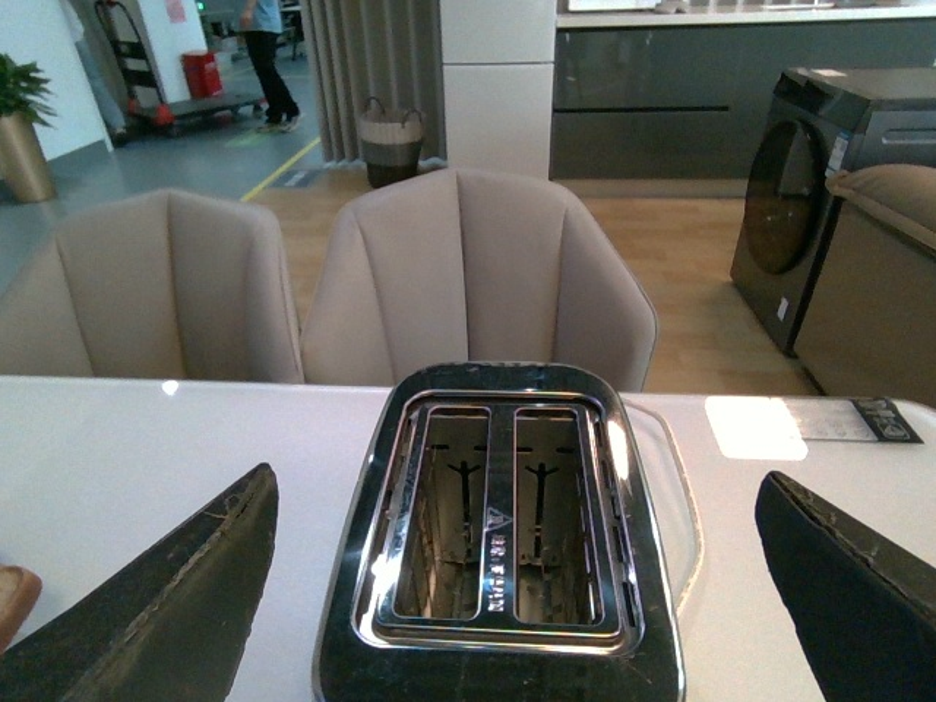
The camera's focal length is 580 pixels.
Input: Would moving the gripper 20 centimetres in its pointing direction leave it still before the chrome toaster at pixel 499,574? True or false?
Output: false
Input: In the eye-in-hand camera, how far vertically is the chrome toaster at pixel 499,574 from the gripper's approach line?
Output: You need 14.3 centimetres down.
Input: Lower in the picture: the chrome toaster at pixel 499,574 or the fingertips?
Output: The chrome toaster at pixel 499,574 is lower in the picture.
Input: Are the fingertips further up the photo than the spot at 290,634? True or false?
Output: True.
